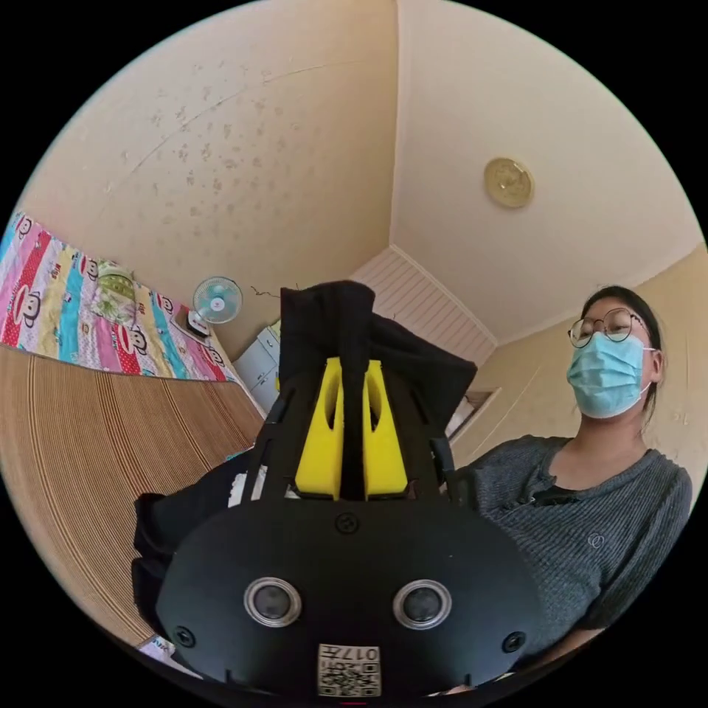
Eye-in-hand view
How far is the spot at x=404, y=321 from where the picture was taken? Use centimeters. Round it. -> Maybe 354 cm.
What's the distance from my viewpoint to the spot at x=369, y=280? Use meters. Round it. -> Around 3.65 m.
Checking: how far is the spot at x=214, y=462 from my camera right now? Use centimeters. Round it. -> 84 cm from the camera.
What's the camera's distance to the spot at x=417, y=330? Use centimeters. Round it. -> Close to 354 cm.
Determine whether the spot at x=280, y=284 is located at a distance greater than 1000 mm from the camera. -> Yes
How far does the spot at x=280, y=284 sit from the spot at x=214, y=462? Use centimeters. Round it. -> About 228 cm, straight-line.
